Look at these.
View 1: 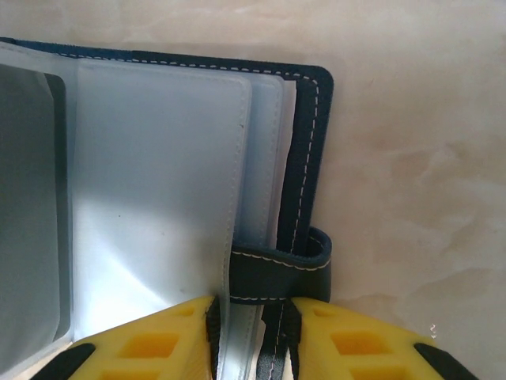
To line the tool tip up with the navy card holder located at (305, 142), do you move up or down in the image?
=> Up.
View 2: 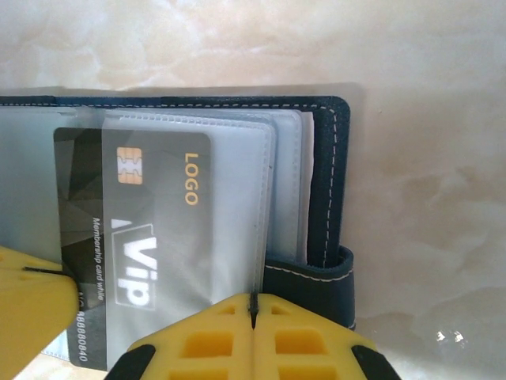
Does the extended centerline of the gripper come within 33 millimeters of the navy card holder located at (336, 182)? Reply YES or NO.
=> NO.
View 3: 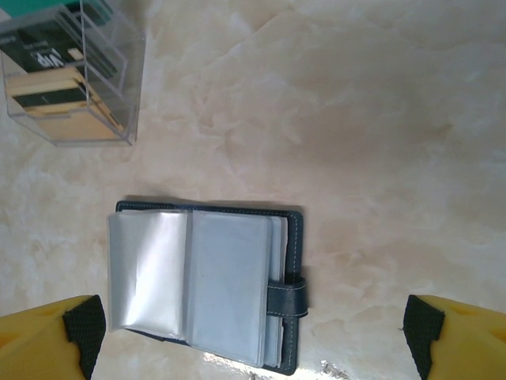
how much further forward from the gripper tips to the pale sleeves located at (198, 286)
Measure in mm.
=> 100 millimeters.
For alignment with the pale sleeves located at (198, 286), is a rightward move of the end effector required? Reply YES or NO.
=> NO.
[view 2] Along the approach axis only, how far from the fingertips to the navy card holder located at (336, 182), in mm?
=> 8 millimeters.
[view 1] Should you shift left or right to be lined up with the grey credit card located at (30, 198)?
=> Left.
